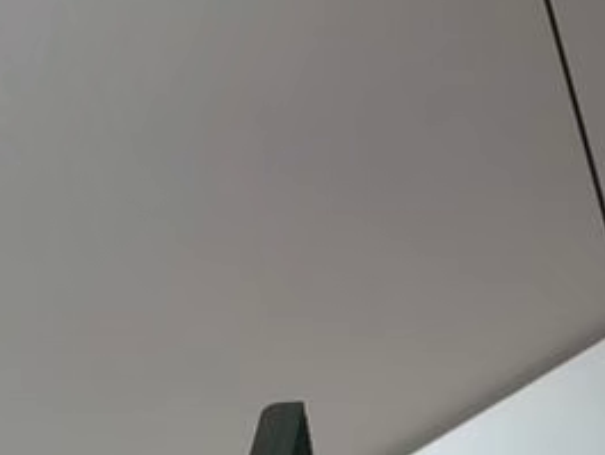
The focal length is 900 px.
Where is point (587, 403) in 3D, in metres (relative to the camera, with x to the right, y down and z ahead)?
(0.168, 0.104, 0.524)

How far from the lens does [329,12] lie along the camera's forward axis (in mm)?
476

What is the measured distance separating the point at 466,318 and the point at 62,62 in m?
0.272

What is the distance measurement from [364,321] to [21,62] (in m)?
0.228

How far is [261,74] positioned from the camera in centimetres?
47.3

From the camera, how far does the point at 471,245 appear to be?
53.9 centimetres

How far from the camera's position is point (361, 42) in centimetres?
48.5

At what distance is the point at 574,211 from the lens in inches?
21.91

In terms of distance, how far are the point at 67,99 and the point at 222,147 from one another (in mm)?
78

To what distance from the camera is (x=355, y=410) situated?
53.9 cm

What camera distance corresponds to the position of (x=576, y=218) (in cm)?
55.8

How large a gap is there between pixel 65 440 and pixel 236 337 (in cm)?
9.5

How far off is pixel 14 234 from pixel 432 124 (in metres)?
0.223

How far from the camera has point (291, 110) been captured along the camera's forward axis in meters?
0.483

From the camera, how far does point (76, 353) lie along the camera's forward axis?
18.90 inches

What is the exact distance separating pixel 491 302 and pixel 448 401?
6.5 cm

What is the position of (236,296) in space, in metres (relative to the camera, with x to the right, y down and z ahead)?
(-0.033, 0.035, 0.499)

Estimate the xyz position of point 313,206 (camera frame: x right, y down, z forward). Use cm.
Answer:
(0.7, -1.2, 50.0)
